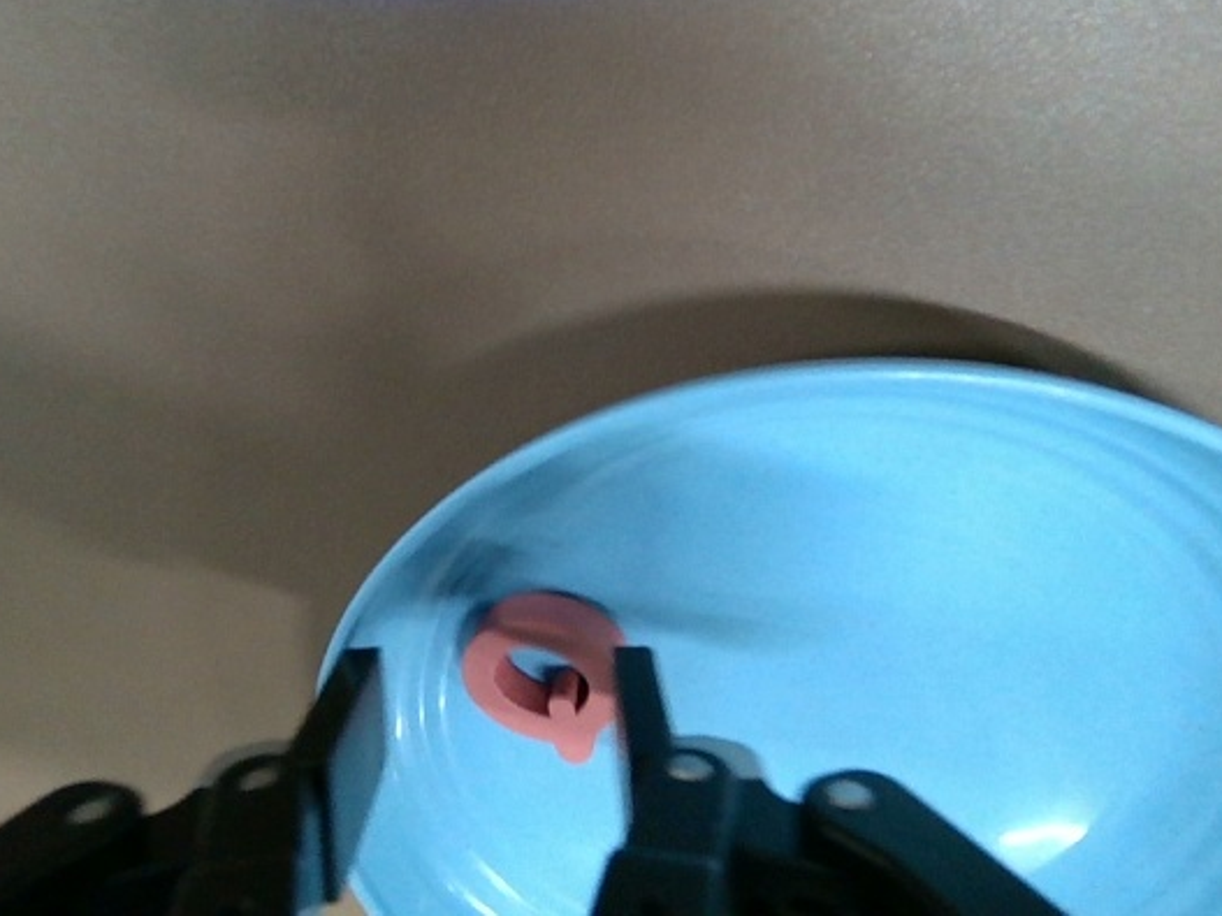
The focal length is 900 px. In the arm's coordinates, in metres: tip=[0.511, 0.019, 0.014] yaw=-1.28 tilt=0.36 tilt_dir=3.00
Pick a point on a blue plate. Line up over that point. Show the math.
Blue plate: pixel (968, 571)
Where the gripper would land: (505, 655)
Offset right in the picture ≈ 0.081 m
Offset up in the picture ≈ 0.024 m
Picture right, in the arm's axes = (cos(yaw), sin(yaw)) = (cos(-1.28), sin(-1.28)) = (0.287, -0.958)
Picture up, in the arm's axes = (-sin(yaw), cos(yaw)) = (0.958, 0.287)
Move = offset right × picture right + offset up × picture up = 0.081 × (0.287, -0.958) + 0.024 × (0.958, 0.287) = (0.046, -0.071) m
Goal = tip + move = (0.511, 0.019) + (0.046, -0.071) = (0.557, -0.052) m
Length of the move = √(0.046² + (-0.071)²) = 0.085 m
Already lined up (within 0.02 m)? 0.085 ≥ 0.02, so no
